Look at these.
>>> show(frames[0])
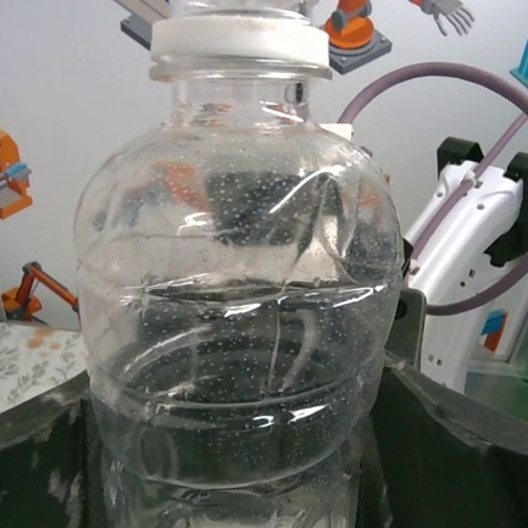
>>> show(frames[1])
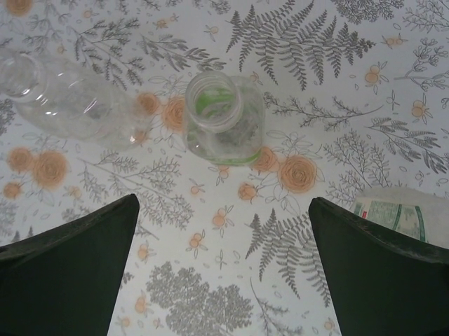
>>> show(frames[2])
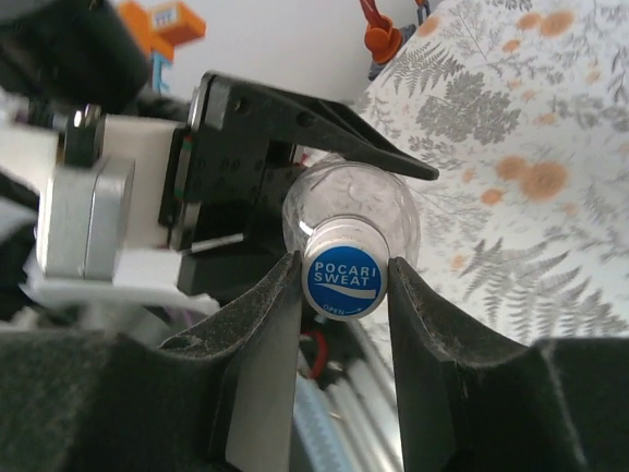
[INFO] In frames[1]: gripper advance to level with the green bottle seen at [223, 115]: 4.5 cm
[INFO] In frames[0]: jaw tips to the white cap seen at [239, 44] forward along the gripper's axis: 1.5 cm
